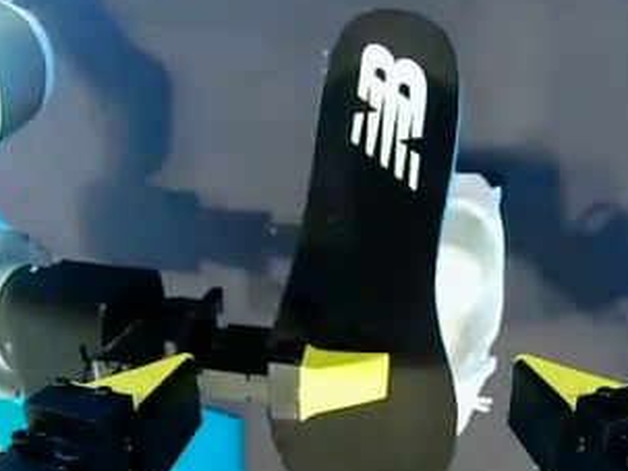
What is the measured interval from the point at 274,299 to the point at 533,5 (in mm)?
420

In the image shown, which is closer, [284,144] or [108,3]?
[284,144]

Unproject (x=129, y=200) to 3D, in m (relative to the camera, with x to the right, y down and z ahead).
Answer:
(-0.230, -0.040, 0.511)

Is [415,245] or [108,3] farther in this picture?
[108,3]

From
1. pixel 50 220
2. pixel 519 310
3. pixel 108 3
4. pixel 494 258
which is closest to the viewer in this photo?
pixel 494 258

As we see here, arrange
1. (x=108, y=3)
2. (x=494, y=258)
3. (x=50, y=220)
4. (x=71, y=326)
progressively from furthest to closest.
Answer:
1. (x=50, y=220)
2. (x=108, y=3)
3. (x=494, y=258)
4. (x=71, y=326)

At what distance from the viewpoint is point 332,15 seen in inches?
16.41

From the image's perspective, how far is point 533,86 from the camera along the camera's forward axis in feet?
1.236

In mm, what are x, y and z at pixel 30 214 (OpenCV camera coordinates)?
(-435, -21, 568)

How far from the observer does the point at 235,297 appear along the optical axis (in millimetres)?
491

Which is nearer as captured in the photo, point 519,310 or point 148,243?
point 519,310

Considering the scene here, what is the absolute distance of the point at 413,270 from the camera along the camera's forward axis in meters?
0.174

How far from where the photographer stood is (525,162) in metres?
0.391

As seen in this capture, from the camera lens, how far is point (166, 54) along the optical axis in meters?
0.472

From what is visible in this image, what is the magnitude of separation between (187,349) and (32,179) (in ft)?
1.804

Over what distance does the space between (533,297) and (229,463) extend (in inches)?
15.88

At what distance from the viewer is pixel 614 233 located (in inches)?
14.78

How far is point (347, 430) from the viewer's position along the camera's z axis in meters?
0.190

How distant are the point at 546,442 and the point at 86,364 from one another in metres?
0.168

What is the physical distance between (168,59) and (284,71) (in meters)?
0.151

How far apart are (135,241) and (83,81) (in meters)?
0.229

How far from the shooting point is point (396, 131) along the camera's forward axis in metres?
0.172

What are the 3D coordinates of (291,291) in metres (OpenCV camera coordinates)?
(-0.010, 0.024, 0.184)
